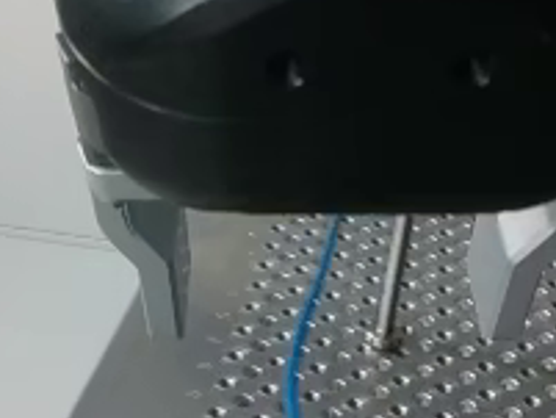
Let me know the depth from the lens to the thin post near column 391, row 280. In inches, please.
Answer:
Somewhere near 15.6 inches.
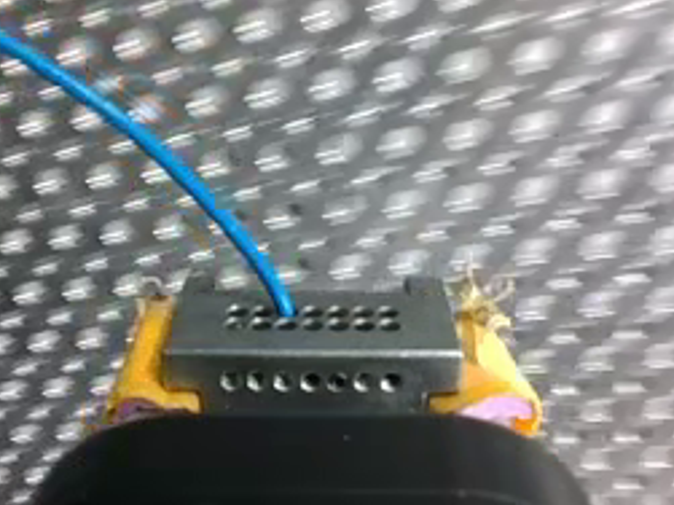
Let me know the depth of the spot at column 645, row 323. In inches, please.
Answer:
Somewhere near 10.4 inches.
